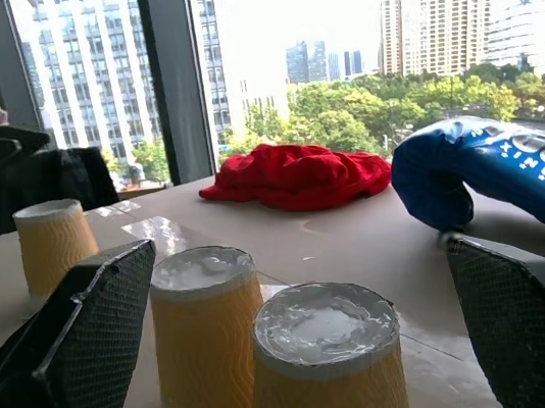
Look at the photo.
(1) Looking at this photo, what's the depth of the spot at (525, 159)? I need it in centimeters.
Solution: 35 centimeters
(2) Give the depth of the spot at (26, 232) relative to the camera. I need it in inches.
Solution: 13 inches
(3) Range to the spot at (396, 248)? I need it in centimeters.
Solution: 41 centimeters
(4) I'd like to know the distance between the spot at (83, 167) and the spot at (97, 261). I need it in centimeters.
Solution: 102 centimeters
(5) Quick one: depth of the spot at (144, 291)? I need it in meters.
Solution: 0.09 meters
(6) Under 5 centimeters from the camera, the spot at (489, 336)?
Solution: no
